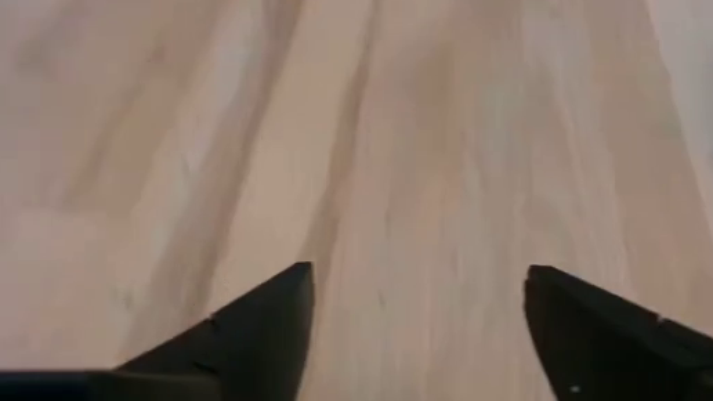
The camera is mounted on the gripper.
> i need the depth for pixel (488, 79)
27.1 cm
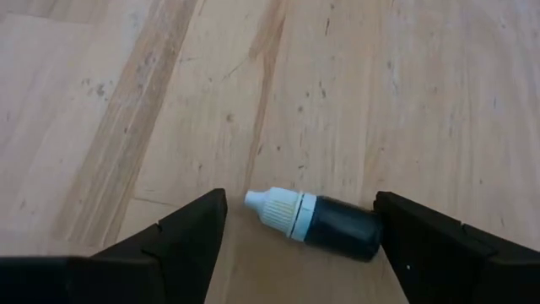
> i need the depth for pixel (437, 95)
12.2 cm
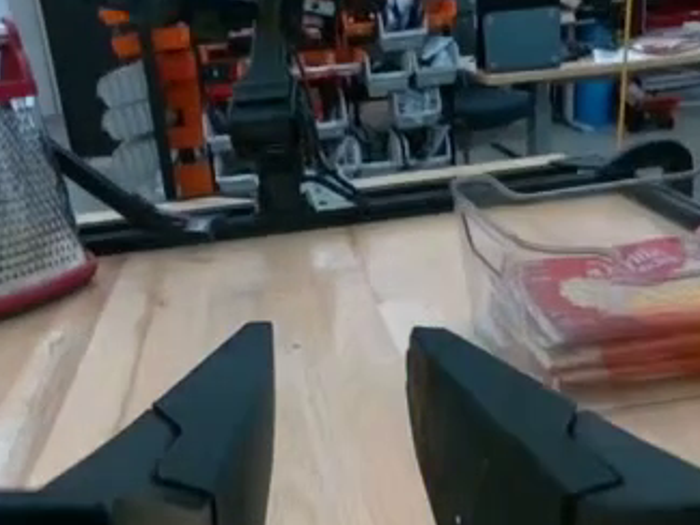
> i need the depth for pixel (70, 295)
55.5 cm
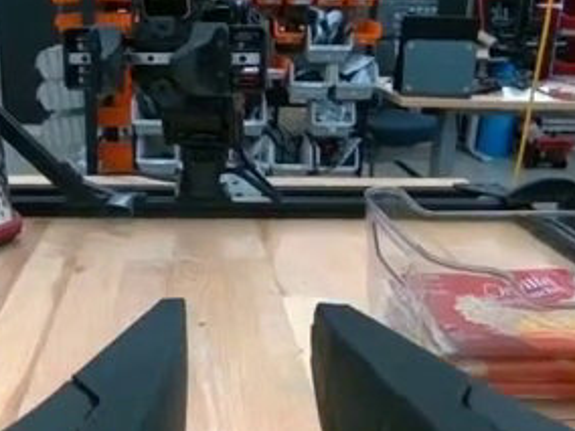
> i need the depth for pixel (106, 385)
7.1 cm
